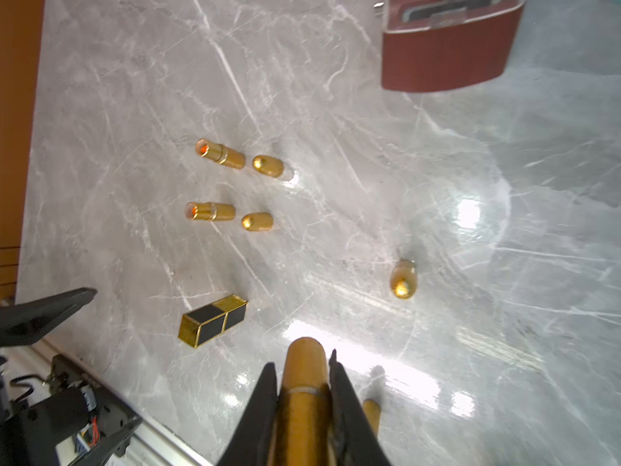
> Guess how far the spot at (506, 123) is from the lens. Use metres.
0.207 m.
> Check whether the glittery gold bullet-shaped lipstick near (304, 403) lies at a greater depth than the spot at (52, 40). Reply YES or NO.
NO.
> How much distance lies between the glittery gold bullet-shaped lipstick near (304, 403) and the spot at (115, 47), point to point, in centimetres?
50.9 cm.
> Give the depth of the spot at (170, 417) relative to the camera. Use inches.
13.9 in.
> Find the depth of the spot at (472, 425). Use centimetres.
22.3 cm.
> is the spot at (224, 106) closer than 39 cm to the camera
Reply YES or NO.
YES.
